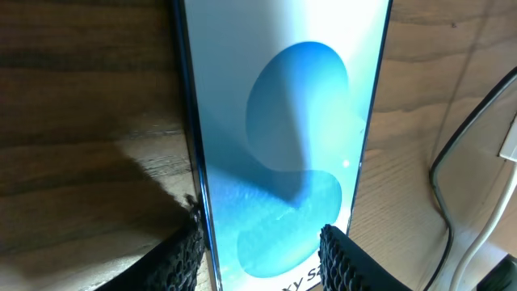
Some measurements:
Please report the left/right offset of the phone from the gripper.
The arm's lateral step to align the jaws with the phone is 0.7 centimeters right.
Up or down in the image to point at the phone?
Aiming the end effector at the phone requires, in the camera image, a move up.
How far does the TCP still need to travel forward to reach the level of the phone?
In the gripper's forward direction, the gap from the tips to the phone measures 0.6 centimeters.
